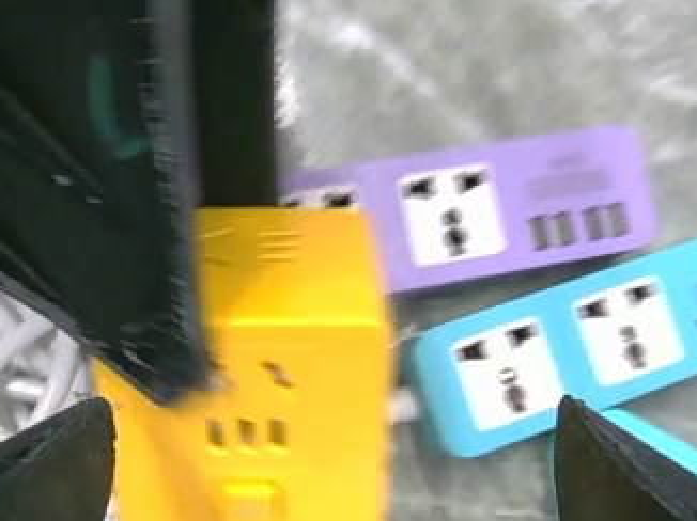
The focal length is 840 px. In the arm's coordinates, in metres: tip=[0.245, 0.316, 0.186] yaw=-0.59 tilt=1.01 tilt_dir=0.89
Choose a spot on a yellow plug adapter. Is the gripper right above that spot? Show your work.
Yellow plug adapter: at (268, 460)
Where the gripper would land: (316, 422)
Offset right in the picture: about -0.010 m
Offset up in the picture: about -0.008 m
Picture right, in the arm's axes = (cos(yaw), sin(yaw)) = (cos(-0.59), sin(-0.59)) = (0.831, -0.556)
Picture up, in the arm's axes = (-sin(yaw), cos(yaw)) = (0.556, 0.831)
Move = offset right * picture right + offset up * picture up = -0.010 * (0.831, -0.556) + (-0.008) * (0.556, 0.831) = (-0.013, -0.001) m
Goal = tip + move = (0.245, 0.316) + (-0.013, -0.001) = (0.232, 0.315) m
Distance to move = sqrt((-0.013)^2 + (-0.001)^2) = 0.013 m
Lined up (within 0.02 m)? 0.013 < 0.02, so yes
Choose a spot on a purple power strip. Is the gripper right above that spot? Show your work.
Purple power strip: at (524, 203)
Where the gripper would land: (316, 422)
Offset right in the picture: about 0.086 m
Offset up in the picture: about 0.082 m
Picture right, in the arm's axes = (cos(yaw), sin(yaw)) = (cos(-0.59), sin(-0.59)) = (0.831, -0.556)
Picture up, in the arm's axes = (-sin(yaw), cos(yaw)) = (0.556, 0.831)
Move = offset right * picture right + offset up * picture up = 0.086 * (0.831, -0.556) + 0.082 * (0.556, 0.831) = (0.117, 0.020) m
Goal = tip + move = (0.245, 0.316) + (0.117, 0.020) = (0.362, 0.336) m
Distance to move = sqrt(0.117^2 + 0.020^2) = 0.119 m
Lined up (within 0.02 m)? 0.119 >= 0.02, so no
